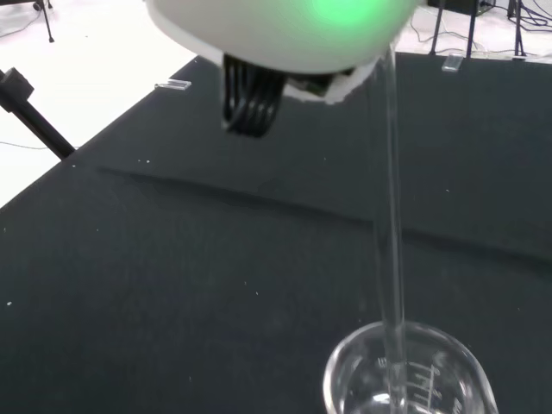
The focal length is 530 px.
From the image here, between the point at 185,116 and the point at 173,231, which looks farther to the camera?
the point at 185,116

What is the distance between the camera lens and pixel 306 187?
0.487 meters

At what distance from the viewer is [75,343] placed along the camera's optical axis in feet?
1.231

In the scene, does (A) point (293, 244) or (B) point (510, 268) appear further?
(A) point (293, 244)

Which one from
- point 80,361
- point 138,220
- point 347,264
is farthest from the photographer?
point 138,220

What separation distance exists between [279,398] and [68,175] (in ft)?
1.121

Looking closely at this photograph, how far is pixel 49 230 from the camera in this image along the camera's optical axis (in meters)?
0.477

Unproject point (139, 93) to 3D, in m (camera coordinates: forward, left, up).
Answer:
(2.337, 0.615, 0.506)

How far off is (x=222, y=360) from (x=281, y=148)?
0.255 metres

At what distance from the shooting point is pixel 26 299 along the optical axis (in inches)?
16.31

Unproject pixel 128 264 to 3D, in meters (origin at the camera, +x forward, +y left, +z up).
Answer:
(0.432, 0.123, -0.046)

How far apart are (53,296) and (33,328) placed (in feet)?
0.100

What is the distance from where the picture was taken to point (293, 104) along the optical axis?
0.612 metres

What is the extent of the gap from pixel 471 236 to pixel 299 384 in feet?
0.605

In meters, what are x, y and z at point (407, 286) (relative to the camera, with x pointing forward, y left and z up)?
(0.384, -0.094, -0.057)

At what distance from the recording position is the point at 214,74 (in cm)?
69.8

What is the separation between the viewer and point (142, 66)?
2.553 metres

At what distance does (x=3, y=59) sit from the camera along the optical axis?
2792mm

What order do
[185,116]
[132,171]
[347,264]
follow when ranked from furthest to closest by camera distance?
[185,116] → [132,171] → [347,264]

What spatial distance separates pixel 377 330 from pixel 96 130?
6.765 ft

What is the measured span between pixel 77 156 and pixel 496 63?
0.497 meters

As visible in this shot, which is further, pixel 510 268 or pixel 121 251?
pixel 121 251

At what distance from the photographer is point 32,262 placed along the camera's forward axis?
44.7 cm
